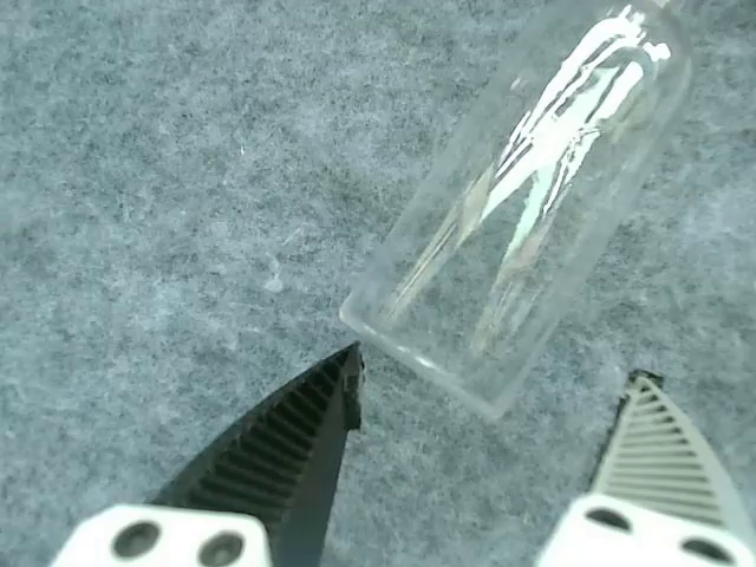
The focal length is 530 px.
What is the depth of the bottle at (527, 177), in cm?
13.7
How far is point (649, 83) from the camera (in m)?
0.142
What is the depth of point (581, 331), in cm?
13.5
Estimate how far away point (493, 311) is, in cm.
13.7
